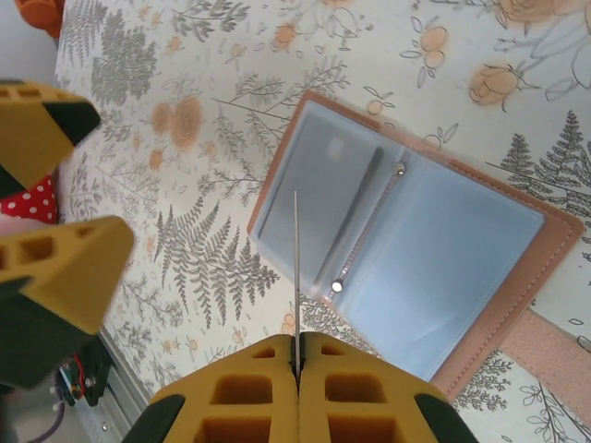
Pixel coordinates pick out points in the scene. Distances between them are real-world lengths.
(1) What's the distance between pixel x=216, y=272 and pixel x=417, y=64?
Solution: About 20.0 cm.
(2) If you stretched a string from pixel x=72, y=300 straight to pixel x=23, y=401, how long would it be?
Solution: About 61.0 cm.
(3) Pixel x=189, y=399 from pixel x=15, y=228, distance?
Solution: About 52.4 cm.
